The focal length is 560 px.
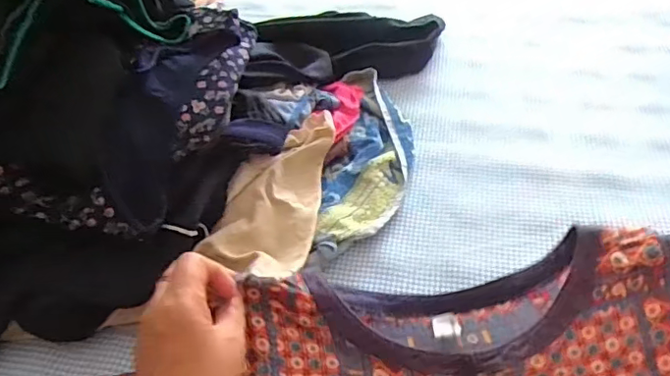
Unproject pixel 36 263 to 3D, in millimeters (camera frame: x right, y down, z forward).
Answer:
(-252, 64, 489)

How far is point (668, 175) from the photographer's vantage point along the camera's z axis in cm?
56.3

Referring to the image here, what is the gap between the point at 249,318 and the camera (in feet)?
1.38

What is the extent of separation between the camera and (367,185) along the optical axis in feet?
1.83

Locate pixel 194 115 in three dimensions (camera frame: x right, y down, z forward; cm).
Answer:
(-11.9, -6.2, 48.7)

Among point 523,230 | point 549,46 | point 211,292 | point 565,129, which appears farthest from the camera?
point 549,46

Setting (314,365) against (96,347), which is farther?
(96,347)

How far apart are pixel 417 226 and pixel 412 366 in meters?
0.17

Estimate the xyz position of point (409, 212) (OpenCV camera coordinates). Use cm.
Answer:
(7.3, 2.4, 54.9)

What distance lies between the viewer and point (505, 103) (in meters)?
0.67

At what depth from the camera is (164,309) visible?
35.4 cm

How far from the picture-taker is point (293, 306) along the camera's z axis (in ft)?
1.39

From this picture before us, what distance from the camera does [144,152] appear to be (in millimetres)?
468

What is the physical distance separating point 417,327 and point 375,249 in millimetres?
108

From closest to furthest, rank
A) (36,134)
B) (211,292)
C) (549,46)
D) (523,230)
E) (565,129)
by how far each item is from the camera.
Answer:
1. (211,292)
2. (36,134)
3. (523,230)
4. (565,129)
5. (549,46)

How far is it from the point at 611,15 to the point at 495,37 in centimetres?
20.4

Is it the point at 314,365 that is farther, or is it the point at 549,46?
the point at 549,46

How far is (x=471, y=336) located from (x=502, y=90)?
37.2cm

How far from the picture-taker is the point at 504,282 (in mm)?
418

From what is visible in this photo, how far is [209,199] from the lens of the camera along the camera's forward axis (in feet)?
1.62

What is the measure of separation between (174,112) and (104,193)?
0.09 meters

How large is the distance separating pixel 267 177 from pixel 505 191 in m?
0.24

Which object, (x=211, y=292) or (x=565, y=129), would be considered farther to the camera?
(x=565, y=129)
